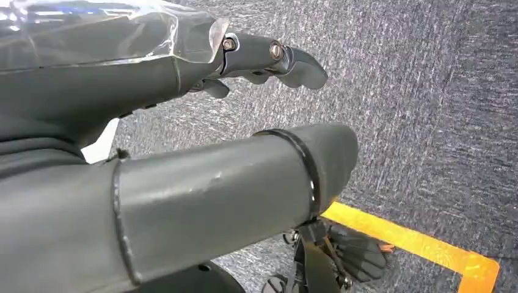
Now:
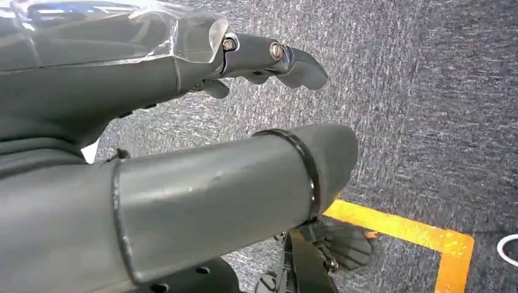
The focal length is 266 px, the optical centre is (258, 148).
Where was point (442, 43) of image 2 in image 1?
[483, 51]
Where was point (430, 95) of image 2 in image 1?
[464, 107]
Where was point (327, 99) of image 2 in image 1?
[350, 103]
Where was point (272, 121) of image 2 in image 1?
[291, 121]
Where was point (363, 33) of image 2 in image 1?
[394, 35]
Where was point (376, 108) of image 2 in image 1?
[403, 117]
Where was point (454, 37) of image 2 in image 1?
[497, 45]
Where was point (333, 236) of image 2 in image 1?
[346, 246]
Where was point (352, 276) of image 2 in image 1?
[363, 288]
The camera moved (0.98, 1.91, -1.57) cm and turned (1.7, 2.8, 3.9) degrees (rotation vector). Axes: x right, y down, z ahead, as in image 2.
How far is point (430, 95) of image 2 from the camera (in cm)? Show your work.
Same point in image 1: (464, 107)
Lens distortion: small
Corrected for the turn = (464, 107) rotated by (-1.7, -2.8, -3.9) degrees = (440, 103)
Parallax in x = 440 - 430 = 10 px
Pixels from centre = 440 - 258 = 182 px
Depth = (focal length * move right - pixels from centre * move ahead) / parallax = (266 * 0.98 - 182 * (-1.57)) / 10 = (260.68 - (-285.74)) / 10 = 546.42 / 10 = 54.6 cm
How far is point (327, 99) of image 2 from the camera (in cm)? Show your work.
Same point in image 1: (350, 103)
Lens distortion: small
Corrected for the turn = (350, 103) rotated by (-1.7, -2.8, -3.9) degrees = (332, 106)
Parallax in y = 106 - 99 = 7 px, too small to triangulate
Estimated depth ≈ 64.2 cm
